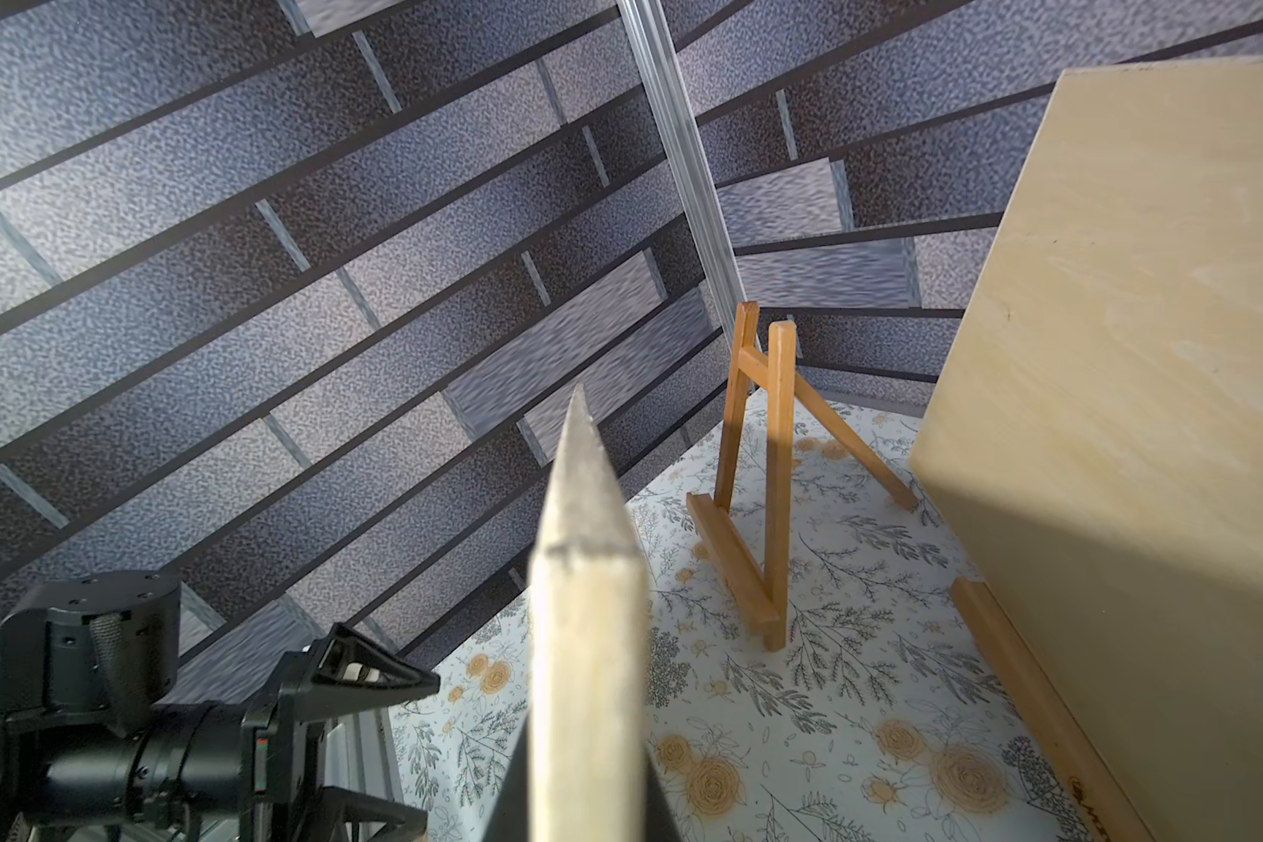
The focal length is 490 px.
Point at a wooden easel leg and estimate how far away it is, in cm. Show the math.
Position in the image: (781, 331)
Opposite edges: (772, 650), (783, 321)
Size in the image = √((783 - 772)² + (650 - 321)²) = 329 px
True size ≈ 27.2 cm
Depth = focal length × true size / size in the image = 490 × 27.2 / 329 = 40.5 cm
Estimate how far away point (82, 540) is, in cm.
49.8
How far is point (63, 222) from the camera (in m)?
0.441
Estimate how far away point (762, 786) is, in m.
0.373
